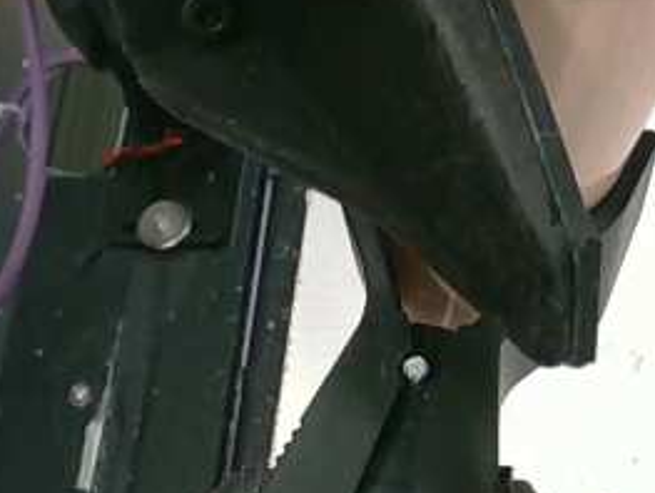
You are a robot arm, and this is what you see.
Along the camera's viewing axis, the surface at (x=165, y=98) is 127mm out.
The surface at (x=108, y=56) sits deeper in the scene than the surface at (x=631, y=113), by 402mm.
Measured from the camera, the surface at (x=165, y=429) is 480mm away.
From the lens, the surface at (x=85, y=322) is about 521mm away.
The distance between the lens and the surface at (x=56, y=11) is 476mm.
Seen from the camera, the surface at (x=6, y=491) lies at a depth of 480mm.
The segment joining the surface at (x=631, y=113) and the surface at (x=6, y=491) has a length of 446mm.
